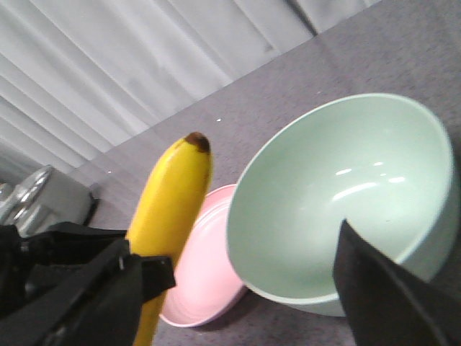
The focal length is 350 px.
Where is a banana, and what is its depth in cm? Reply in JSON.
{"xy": [178, 182], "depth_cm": 21.5}
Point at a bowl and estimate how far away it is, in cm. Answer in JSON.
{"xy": [365, 158], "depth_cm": 35.8}
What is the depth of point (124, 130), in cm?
110.7
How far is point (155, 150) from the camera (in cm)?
90.3
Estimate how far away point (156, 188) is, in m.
0.222
